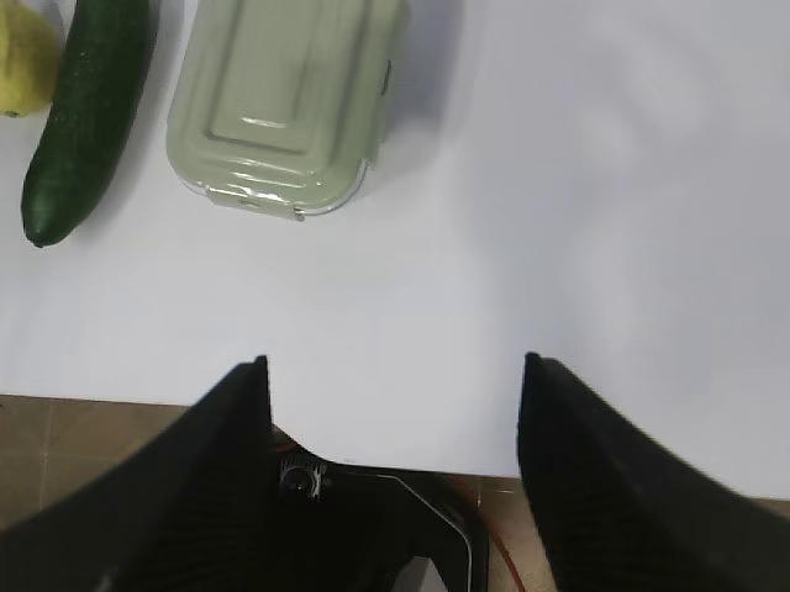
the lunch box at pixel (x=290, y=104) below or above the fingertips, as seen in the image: above
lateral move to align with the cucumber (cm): left by 16.0
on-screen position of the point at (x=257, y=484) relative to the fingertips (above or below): below
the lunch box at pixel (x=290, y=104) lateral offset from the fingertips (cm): left by 4.4
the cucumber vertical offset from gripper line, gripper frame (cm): up by 1.3
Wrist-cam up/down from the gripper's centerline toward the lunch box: up
